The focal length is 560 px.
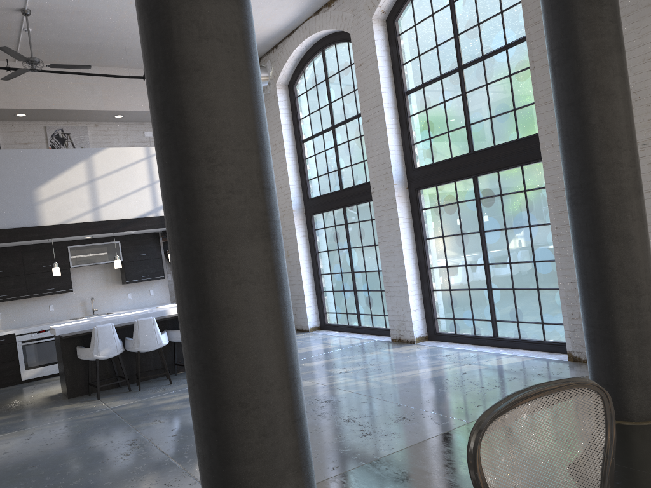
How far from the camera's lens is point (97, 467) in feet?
15.2

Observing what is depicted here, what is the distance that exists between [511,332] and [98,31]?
7.66 metres

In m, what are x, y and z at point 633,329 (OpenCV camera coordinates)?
(2.21, 0.55, 4.04)

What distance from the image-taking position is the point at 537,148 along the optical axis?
637 cm

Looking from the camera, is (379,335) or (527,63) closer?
(527,63)

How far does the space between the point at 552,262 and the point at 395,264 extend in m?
2.42

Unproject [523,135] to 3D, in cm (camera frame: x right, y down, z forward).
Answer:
(231, -137, 657)

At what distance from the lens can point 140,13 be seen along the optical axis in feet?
8.14

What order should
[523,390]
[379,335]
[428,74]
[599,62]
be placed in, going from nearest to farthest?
1. [523,390]
2. [599,62]
3. [428,74]
4. [379,335]

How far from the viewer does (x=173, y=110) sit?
2.40 m

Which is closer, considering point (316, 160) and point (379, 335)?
point (379, 335)

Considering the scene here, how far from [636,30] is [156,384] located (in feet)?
22.7

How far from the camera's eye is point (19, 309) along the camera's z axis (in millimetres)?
9841

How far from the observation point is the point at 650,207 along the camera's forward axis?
5148 millimetres

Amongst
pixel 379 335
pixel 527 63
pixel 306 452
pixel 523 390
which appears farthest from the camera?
pixel 379 335

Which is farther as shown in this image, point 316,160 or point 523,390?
point 316,160

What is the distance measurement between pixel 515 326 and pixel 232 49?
18.5 ft

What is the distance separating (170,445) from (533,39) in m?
5.42

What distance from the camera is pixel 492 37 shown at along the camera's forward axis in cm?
678

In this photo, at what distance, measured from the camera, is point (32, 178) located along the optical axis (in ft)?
26.2

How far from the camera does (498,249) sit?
709cm

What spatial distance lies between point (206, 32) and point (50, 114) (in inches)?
360

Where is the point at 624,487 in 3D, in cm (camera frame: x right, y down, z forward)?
(167, 131, 315)
